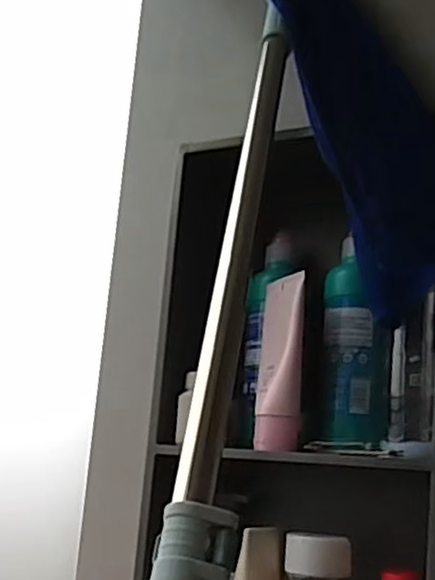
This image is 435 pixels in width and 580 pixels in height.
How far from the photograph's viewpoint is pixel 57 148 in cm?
100.7

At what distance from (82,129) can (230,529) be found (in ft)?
2.511

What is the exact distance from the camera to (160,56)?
0.799 meters

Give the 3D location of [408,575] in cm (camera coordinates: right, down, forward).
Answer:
(16.3, 24.4, 57.9)

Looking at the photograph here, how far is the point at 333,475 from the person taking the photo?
0.781 metres

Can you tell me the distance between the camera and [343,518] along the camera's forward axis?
2.513 feet

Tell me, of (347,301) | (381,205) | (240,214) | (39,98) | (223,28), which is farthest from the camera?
(39,98)

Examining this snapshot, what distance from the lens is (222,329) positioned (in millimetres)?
427

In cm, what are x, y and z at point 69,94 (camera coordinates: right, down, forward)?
(-19.8, -25.9, 99.6)

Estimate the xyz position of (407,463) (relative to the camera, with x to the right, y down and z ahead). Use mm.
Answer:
(153, 140, 557)

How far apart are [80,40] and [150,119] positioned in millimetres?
279

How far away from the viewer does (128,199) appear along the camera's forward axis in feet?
2.509

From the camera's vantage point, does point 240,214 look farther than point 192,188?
No

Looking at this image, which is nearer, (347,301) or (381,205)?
(381,205)

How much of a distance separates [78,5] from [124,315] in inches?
18.67

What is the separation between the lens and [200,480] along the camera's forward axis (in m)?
0.359

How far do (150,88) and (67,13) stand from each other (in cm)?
25.9

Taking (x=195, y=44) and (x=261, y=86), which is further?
(x=195, y=44)

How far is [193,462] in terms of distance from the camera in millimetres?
366

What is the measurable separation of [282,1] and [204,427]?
0.421 metres

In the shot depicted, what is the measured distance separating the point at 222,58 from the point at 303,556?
0.494m

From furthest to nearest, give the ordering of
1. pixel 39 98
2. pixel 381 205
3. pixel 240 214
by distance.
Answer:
pixel 39 98, pixel 381 205, pixel 240 214

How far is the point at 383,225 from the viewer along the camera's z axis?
578 millimetres
